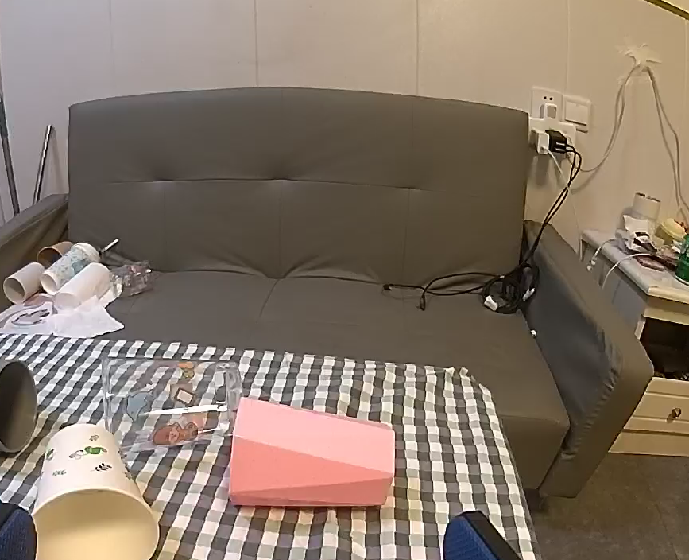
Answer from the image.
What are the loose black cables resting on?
The sofa seat
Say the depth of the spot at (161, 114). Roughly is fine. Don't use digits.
one thousand one hundred ten millimetres
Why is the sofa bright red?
It isn't red; it's grey.
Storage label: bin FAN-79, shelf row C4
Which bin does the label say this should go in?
FAN-79
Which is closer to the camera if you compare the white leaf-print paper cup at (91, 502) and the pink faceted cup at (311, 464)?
the white leaf-print paper cup
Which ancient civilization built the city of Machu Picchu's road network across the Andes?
The Inca built the great road network across the Andes.
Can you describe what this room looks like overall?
It's a lived-in room with a sofa against a pale panelled wall and a table covered in a checkered cloth in front of it. Several containers lie on the table, while cables and odds and ends clutter the sofa. A small cabinet with things piled on top stands to the right.
